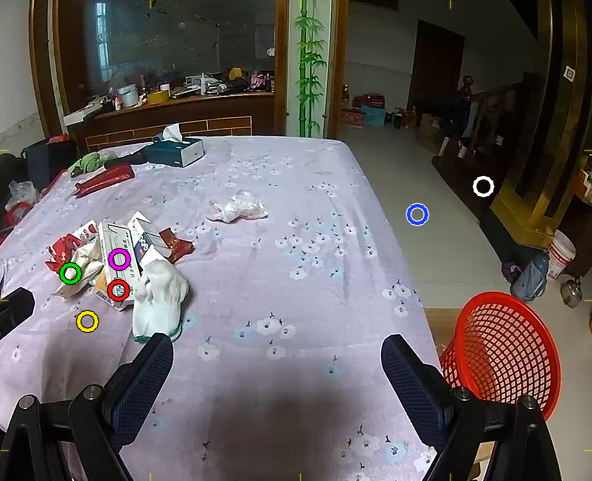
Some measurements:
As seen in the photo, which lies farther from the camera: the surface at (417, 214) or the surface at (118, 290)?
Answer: The surface at (417, 214), I'd say.
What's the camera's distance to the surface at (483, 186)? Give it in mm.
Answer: About 2169 mm.
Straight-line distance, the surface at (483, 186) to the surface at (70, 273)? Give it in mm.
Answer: They're about 2958 mm apart.
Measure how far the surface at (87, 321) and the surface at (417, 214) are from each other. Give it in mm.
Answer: roughly 2135 mm
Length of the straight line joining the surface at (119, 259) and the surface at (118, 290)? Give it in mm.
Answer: Just about 45 mm.
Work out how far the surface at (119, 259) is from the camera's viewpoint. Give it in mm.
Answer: Maybe 290 mm.
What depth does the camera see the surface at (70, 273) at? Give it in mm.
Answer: It's 266 mm away.
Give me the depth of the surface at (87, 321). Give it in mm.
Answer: Estimated at 264 mm.
